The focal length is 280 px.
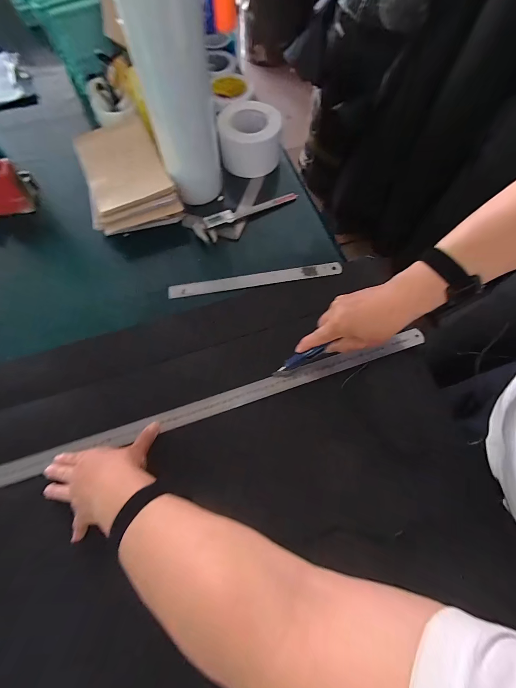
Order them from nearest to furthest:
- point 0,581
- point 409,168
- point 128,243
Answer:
point 0,581, point 128,243, point 409,168

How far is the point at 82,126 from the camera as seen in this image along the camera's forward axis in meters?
0.744

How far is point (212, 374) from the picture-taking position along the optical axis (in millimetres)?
458

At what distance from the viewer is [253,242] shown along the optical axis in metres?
0.567

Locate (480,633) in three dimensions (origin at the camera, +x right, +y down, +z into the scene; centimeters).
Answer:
(10.9, 14.2, 13.5)

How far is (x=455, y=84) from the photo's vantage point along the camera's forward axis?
93.2 cm

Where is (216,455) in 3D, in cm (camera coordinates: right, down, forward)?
(-5.9, 16.0, 39.5)

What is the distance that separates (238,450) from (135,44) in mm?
595

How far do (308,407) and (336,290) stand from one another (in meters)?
0.227

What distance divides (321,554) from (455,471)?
8.09 inches

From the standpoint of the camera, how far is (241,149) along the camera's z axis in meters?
0.572

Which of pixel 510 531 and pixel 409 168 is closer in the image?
pixel 510 531

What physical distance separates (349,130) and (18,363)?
4.439ft

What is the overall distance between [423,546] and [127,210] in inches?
26.65

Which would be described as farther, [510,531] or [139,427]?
[139,427]

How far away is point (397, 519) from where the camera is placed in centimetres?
33.5

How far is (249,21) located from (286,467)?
2.869 metres

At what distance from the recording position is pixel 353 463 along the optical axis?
0.389 m

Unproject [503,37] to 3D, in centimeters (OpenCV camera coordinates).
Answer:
(71.2, -88.6, 79.7)

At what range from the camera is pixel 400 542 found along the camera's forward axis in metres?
0.316

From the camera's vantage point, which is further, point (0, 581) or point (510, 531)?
point (0, 581)

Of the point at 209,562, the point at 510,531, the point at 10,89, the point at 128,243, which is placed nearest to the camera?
the point at 209,562

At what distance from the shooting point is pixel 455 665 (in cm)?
12.2
